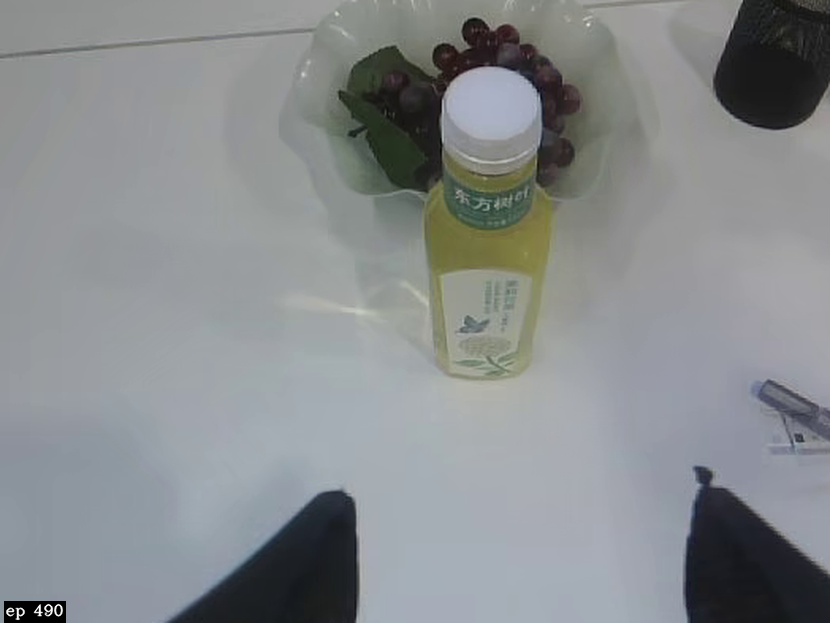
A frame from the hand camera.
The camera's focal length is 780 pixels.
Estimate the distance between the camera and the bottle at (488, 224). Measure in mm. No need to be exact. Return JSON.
{"result_mm": 341}
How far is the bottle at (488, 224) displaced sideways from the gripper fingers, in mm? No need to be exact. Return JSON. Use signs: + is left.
{"left_mm": 12}
